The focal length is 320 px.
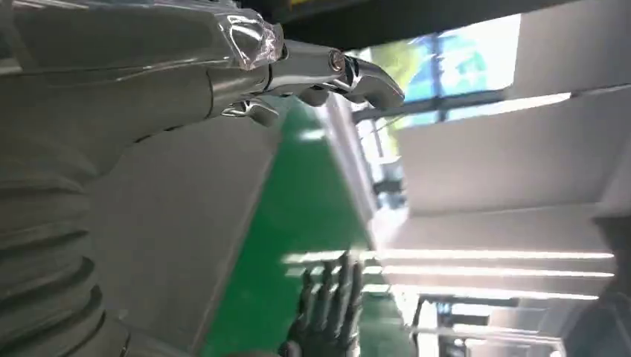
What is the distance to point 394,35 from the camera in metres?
0.34

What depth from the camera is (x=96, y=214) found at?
0.24 m

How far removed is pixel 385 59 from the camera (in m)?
2.89
